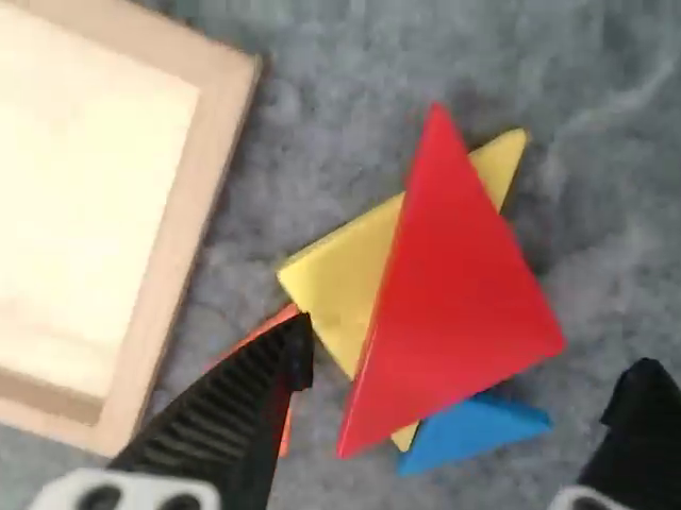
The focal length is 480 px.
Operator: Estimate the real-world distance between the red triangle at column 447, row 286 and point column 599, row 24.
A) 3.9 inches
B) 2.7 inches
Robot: B) 2.7 inches
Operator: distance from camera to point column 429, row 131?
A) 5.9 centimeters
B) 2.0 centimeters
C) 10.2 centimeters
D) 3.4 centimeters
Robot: C) 10.2 centimeters
